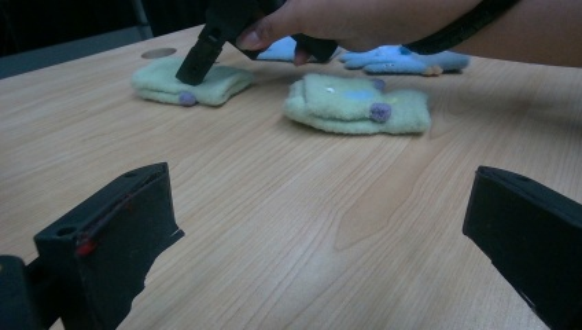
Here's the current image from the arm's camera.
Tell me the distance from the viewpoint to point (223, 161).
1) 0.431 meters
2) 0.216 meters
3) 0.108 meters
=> 2
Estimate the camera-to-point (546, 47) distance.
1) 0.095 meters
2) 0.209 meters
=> 2
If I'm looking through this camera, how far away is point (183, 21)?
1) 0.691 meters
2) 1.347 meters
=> 2
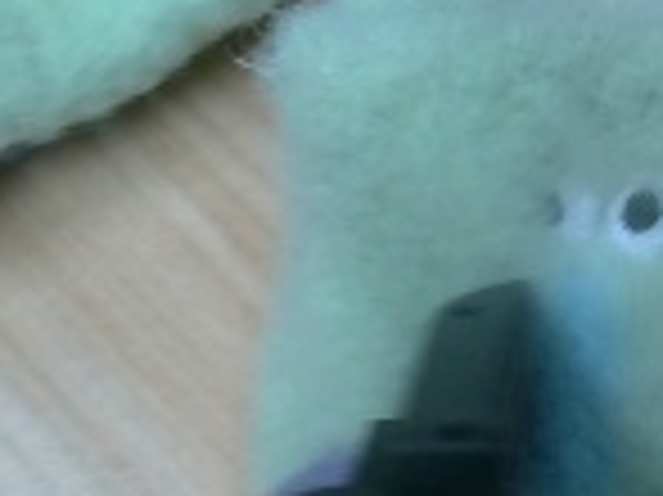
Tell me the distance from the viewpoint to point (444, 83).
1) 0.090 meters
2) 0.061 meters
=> 1
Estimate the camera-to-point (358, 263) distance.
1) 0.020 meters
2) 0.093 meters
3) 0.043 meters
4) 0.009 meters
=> 2
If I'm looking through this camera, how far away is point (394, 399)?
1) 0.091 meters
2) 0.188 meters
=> 1
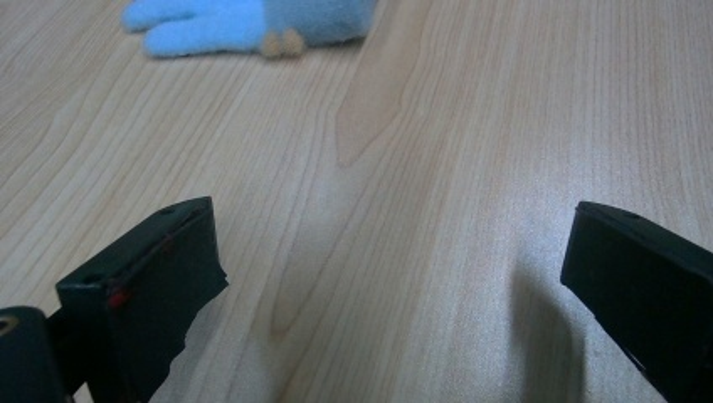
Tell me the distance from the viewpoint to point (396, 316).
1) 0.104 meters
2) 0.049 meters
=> 1
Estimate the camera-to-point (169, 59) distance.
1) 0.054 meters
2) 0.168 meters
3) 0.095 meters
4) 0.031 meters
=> 2
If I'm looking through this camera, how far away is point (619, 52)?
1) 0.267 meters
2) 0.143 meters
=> 2
